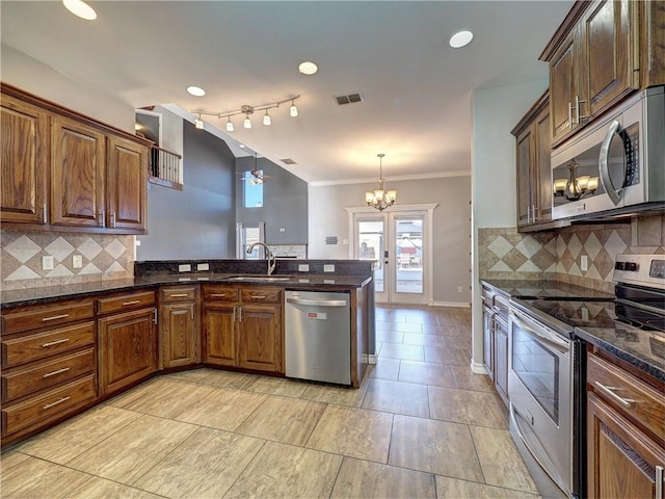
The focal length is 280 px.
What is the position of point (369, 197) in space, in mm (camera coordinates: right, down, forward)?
(667, -950, 5113)

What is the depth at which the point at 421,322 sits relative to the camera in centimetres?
470

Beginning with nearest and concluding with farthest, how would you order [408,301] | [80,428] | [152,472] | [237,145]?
[152,472] < [80,428] < [408,301] < [237,145]

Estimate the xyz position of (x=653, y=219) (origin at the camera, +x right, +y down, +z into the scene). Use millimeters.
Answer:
(1759, -163, 1551)

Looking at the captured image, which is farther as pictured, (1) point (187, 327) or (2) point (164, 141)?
(2) point (164, 141)

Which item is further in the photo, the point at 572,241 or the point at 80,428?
the point at 572,241

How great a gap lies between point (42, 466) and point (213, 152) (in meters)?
8.46

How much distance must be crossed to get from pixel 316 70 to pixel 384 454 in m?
2.92

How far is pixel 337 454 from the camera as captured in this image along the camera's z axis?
1.71 metres

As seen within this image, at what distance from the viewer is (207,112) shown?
3.25 metres

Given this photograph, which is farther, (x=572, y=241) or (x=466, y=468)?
(x=572, y=241)

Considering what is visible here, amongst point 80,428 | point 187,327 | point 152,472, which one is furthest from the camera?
point 187,327

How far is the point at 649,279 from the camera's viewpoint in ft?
4.85

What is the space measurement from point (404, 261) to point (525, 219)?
13.0 feet

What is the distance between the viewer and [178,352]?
2764mm

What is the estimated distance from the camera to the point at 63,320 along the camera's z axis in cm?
197

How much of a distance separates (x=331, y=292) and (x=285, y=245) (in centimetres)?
616

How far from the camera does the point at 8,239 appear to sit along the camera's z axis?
85.2 inches

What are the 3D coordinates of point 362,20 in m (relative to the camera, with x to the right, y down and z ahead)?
(0.20, -1.55, 1.91)

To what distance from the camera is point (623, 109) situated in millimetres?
1203

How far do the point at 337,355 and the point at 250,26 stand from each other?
2.61 m

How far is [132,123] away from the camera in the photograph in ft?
10.5

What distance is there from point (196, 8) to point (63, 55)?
1.40m
